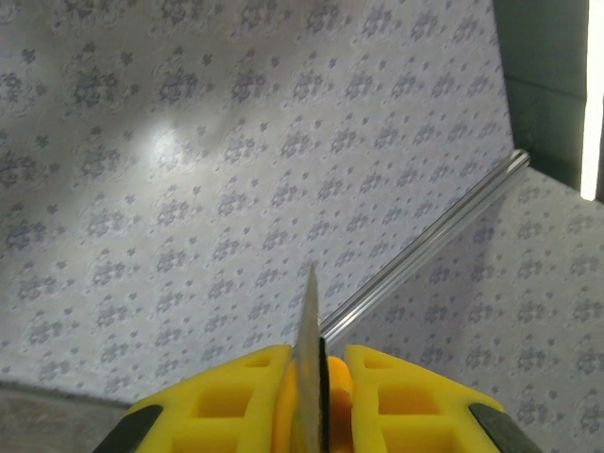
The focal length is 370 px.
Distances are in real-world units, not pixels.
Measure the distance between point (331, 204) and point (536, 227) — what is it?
0.431 m

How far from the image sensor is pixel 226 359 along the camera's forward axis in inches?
30.42

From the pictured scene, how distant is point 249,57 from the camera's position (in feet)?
1.496

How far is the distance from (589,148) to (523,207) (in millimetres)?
1922

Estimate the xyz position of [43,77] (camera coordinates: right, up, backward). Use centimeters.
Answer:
(-26.7, 15.2, -37.2)

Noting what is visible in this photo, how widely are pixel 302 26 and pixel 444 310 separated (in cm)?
59.4

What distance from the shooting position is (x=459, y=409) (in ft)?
0.197

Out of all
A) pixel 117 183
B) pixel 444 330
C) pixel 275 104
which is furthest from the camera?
pixel 444 330

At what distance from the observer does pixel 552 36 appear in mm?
2431

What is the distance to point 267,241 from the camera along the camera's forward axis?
640 millimetres

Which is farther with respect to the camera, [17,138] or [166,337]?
[166,337]

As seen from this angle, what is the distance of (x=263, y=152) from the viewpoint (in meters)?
0.540

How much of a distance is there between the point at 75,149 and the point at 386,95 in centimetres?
44.1

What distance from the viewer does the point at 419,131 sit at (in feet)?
2.164

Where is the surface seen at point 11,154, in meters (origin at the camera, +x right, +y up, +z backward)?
(-0.319, 0.079, -0.395)

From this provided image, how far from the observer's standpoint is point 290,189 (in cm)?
60.0

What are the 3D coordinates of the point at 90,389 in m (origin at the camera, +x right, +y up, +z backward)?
(-0.378, -0.283, -0.640)

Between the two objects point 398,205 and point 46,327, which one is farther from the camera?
point 398,205

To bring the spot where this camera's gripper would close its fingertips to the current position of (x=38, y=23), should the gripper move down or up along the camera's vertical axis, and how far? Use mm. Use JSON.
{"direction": "up", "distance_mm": 229}

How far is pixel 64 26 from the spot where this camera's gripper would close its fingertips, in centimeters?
42.5

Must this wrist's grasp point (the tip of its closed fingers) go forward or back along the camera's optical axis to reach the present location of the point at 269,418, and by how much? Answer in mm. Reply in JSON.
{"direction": "back", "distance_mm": 31}

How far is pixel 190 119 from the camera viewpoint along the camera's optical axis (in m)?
0.464

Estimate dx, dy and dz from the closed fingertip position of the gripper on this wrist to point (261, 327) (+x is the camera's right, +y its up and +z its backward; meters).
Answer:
(-0.094, -0.172, -0.676)

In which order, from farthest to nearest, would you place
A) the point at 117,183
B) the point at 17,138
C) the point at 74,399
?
the point at 74,399, the point at 117,183, the point at 17,138

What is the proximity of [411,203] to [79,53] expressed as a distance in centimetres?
60.7

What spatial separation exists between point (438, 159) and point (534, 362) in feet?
1.335
